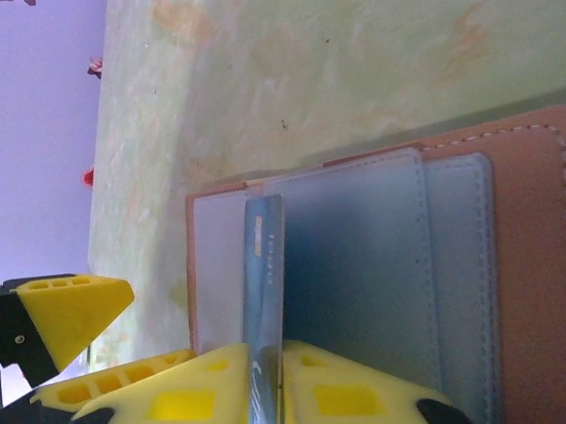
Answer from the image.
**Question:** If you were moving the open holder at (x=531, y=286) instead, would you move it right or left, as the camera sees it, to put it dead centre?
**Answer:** Left.

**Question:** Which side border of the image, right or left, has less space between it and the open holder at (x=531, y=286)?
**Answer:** Right.

